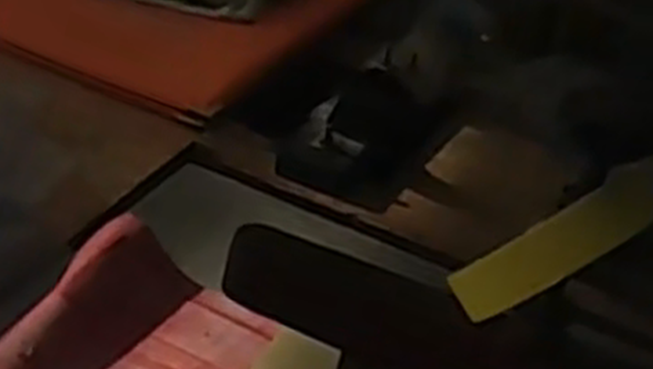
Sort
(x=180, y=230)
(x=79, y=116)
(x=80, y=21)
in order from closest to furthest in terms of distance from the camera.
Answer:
(x=180, y=230)
(x=79, y=116)
(x=80, y=21)

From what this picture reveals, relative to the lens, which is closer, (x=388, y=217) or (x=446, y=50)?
(x=388, y=217)

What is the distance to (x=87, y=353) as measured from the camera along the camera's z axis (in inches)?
21.59

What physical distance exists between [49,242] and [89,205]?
48 mm

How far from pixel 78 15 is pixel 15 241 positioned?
30.1 centimetres

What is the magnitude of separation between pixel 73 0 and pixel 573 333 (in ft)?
1.91

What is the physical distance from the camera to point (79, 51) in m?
0.81

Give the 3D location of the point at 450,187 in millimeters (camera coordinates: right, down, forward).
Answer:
(86, 2, 776)

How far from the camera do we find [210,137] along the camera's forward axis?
0.76 m

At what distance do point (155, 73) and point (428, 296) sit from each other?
0.41 m

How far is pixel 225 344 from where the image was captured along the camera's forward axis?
0.59 meters

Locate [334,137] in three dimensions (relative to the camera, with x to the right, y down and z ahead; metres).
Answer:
(0.005, -0.032, 0.761)

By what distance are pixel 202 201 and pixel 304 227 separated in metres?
0.07

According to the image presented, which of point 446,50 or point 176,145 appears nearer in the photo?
point 176,145

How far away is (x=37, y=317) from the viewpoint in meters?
0.55

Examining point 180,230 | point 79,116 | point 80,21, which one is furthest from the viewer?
point 80,21

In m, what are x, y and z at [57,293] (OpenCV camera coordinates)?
(-0.142, 0.058, 0.569)

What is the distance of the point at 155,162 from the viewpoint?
72.4 cm

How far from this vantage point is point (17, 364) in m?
0.52

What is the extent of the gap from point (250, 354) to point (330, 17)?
412 millimetres

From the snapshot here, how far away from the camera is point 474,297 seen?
42.0 centimetres

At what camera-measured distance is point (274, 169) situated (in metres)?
0.75

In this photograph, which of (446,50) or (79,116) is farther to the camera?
(446,50)
